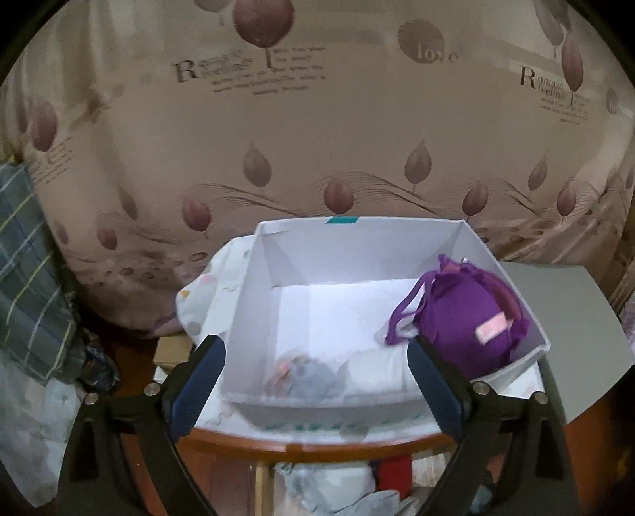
Question: Estimate the camera's range to the spot at pixel x=201, y=233.
A. 485mm
B. 1848mm
C. 248mm
D. 947mm
Answer: A. 485mm

Question: which one is more distant the spot at pixel x=274, y=152 or the spot at pixel x=185, y=293
A. the spot at pixel x=274, y=152
B. the spot at pixel x=185, y=293
Answer: B. the spot at pixel x=185, y=293

Question: At what distance from the camera does the spot at pixel x=246, y=438 appear?
A. 208mm
B. 73mm
C. 123mm
Answer: A. 208mm

Question: Camera-wise, the spot at pixel x=410, y=279 or the spot at pixel x=212, y=449, which is closer?
A. the spot at pixel x=410, y=279
B. the spot at pixel x=212, y=449
Answer: B. the spot at pixel x=212, y=449

Question: Not the pixel distance, the real one: how far is the spot at pixel x=212, y=449 from the spot at pixel x=201, y=233?
A. 419mm
B. 860mm
C. 204mm
D. 1765mm
Answer: A. 419mm

